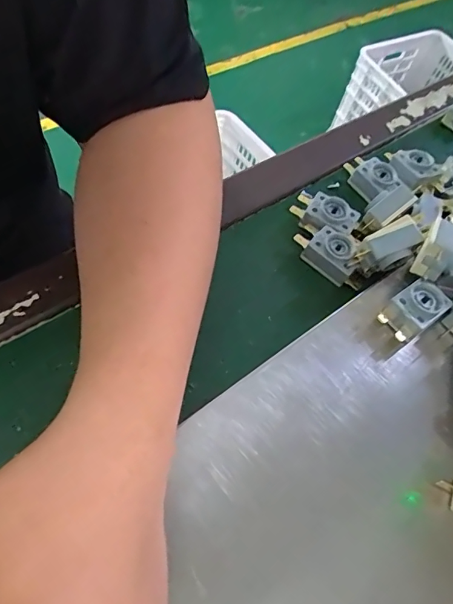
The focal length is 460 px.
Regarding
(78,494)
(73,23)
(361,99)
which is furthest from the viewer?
(361,99)

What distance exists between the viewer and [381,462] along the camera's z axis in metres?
0.25

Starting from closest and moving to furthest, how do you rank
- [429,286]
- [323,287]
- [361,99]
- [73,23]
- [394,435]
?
[73,23] < [394,435] < [429,286] < [323,287] < [361,99]

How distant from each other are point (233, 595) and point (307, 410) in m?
0.10

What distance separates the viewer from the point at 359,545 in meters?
0.22

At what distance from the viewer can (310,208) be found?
0.35 metres

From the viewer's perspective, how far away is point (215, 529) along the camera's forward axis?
217 mm

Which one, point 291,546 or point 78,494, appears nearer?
point 78,494

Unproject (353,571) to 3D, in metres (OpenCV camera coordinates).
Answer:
(0.058, 0.123, 0.211)

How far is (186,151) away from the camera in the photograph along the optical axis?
26.9 cm

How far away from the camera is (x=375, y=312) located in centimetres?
29.1

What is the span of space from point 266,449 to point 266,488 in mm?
19

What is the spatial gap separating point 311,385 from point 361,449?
4.3 centimetres

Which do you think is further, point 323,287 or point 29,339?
point 323,287

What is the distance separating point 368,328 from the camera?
0.28 metres

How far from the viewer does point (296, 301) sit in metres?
0.32

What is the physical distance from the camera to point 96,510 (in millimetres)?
160

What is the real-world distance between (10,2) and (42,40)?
20 mm

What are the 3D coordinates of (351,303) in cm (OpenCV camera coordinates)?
(7.9, 0.1, 29.3)

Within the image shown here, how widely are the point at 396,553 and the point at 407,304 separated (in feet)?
0.44

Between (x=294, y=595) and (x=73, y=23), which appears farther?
(x=73, y=23)

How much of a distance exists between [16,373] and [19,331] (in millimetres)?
26

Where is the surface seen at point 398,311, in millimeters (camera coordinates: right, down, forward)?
(103, 6, 279)
